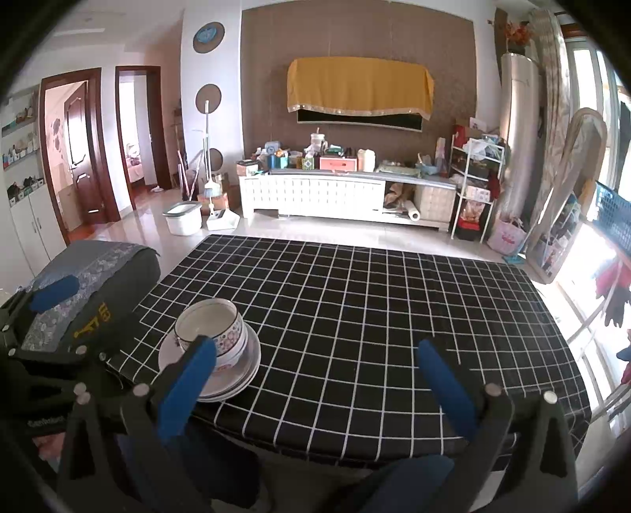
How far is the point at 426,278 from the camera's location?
59.6cm

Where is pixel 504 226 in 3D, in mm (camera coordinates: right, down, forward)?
(1470, -320, 1447)

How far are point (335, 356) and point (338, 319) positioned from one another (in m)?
0.09

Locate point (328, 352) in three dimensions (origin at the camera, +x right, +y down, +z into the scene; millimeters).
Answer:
(20, 154, 417)

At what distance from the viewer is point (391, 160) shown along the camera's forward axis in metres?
1.84

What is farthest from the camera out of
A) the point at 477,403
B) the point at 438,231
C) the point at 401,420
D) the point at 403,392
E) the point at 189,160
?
the point at 189,160

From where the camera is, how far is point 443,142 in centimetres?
163.2

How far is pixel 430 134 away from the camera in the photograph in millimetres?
1634

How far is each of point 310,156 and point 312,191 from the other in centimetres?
27.3

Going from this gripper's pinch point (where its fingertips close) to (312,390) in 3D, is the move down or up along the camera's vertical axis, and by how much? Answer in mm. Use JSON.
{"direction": "down", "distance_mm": 161}

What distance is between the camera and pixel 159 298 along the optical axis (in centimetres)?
51.7

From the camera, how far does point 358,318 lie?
488mm

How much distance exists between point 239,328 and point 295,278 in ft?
0.89

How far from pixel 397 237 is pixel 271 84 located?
1.68m

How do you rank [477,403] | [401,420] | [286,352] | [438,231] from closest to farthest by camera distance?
[477,403] < [401,420] < [286,352] < [438,231]

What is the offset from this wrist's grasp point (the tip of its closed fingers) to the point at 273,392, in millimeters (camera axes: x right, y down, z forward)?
(-71, 165, 218)

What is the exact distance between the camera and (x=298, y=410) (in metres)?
0.32

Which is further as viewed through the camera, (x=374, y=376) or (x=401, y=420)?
(x=374, y=376)

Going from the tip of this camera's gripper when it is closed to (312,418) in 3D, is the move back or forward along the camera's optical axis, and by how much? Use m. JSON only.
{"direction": "forward", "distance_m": 0.181}

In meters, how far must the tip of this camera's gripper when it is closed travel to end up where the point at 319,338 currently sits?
0.33

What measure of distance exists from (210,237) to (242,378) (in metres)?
0.58

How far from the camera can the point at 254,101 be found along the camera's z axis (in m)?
1.72

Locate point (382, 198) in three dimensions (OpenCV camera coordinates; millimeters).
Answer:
(493, -521, 1727)

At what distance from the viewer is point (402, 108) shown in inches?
59.64

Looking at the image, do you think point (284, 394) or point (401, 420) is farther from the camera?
point (284, 394)

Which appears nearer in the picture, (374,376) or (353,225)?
(374,376)

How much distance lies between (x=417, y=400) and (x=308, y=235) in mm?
1473
